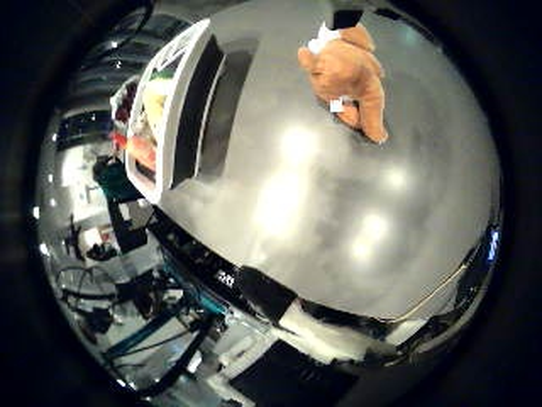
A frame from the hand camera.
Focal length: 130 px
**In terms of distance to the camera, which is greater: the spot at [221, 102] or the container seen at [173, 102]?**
The spot at [221, 102].

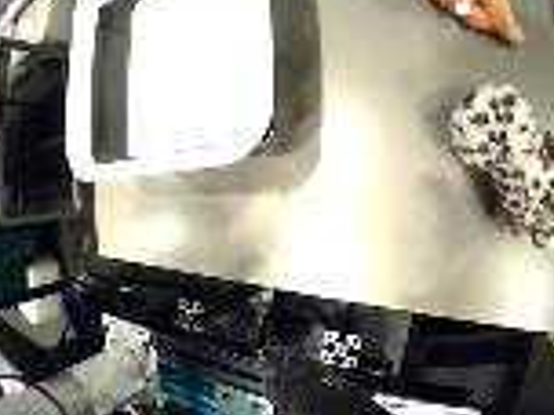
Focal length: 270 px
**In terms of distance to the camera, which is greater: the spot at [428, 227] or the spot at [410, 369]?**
The spot at [410, 369].

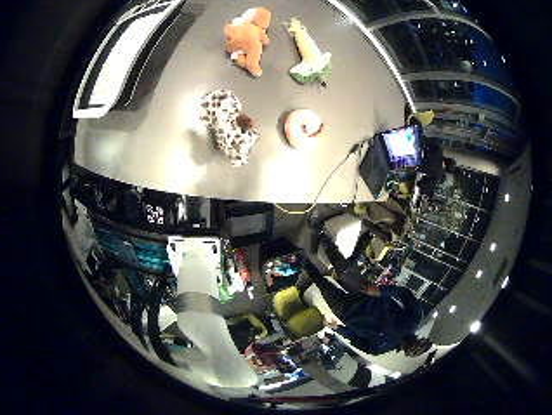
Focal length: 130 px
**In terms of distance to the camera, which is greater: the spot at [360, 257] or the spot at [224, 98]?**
The spot at [360, 257].

